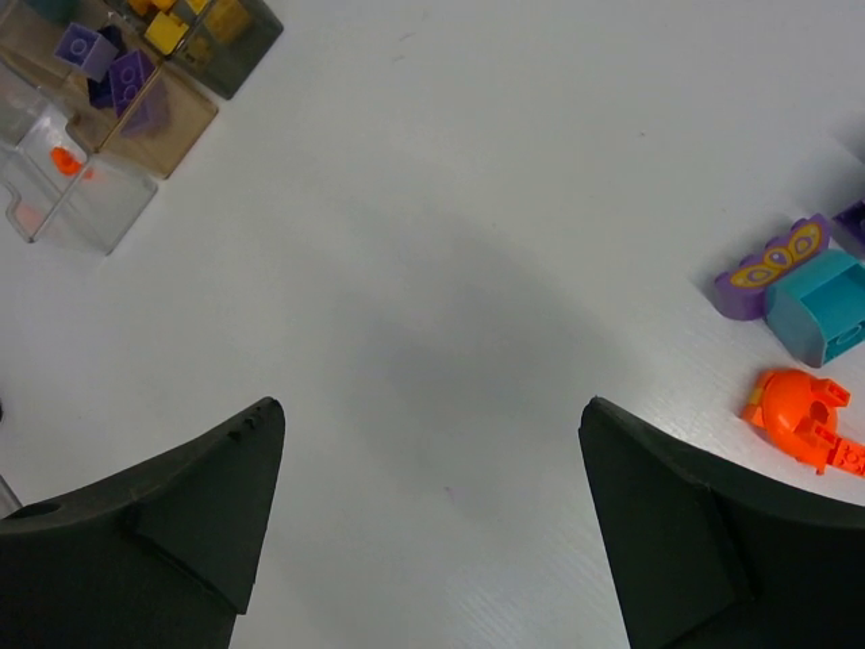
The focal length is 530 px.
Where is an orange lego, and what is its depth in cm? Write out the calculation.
Location: (791, 404)
Opposite edges: (793, 456), (837, 384)
Size in the image = √((837 - 793)² + (456 - 384)²) = 84 px
Physical size ≈ 4.3 cm
Distance = focal length × physical size / size in the image = 530 × 4.3 / 84 = 27.1 cm
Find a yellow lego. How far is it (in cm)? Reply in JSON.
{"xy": [166, 30], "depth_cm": 39.5}
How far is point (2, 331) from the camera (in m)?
0.455
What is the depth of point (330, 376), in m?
0.367
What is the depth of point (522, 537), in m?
0.322
